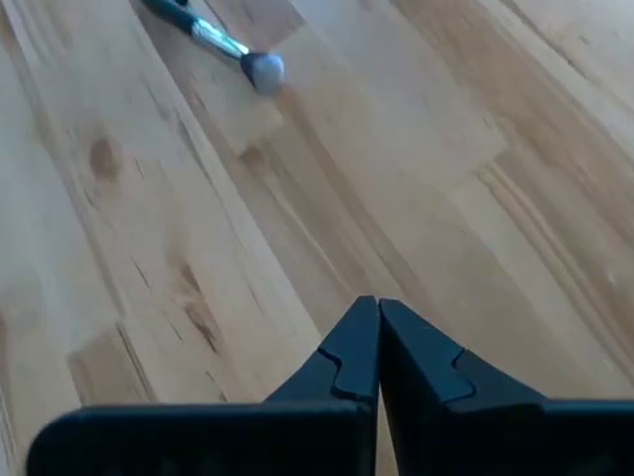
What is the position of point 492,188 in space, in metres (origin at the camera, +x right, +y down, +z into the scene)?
(0.083, -0.024, 0.200)

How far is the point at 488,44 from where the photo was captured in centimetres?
22.0

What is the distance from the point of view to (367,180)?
22.0cm

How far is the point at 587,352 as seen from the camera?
0.171m

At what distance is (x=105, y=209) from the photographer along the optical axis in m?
0.266

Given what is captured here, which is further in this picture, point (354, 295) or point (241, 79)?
point (241, 79)

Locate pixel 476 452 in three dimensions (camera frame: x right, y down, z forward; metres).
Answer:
(0.018, 0.025, 0.048)

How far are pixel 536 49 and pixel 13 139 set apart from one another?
33.4cm

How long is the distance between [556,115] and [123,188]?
24.3 cm

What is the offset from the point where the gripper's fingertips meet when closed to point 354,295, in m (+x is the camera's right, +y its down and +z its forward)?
(0.001, 0.009, 0.098)

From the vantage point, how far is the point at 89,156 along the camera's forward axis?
0.281m

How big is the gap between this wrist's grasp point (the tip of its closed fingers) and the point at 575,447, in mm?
74

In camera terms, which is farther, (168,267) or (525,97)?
(168,267)

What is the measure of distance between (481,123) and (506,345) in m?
0.107

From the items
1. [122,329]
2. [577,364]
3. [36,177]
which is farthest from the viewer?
[36,177]

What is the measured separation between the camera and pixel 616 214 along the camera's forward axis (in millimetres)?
181

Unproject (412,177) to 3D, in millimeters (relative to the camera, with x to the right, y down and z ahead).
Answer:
(48, -30, 213)

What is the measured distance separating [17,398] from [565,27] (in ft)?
1.165

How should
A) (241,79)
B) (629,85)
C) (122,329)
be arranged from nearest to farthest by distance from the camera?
(629,85), (122,329), (241,79)

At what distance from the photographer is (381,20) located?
24.3 centimetres

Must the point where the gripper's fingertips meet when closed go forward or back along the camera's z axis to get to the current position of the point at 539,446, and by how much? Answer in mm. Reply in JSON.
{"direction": "back", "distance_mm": 73}

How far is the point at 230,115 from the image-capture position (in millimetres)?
257

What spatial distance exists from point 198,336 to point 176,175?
3.76 inches

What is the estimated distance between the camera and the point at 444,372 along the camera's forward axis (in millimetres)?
66

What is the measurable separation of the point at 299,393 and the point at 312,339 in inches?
5.87

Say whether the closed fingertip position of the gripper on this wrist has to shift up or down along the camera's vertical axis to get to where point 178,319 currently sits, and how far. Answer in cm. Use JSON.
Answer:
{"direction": "down", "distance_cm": 2.4}

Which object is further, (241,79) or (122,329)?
(241,79)
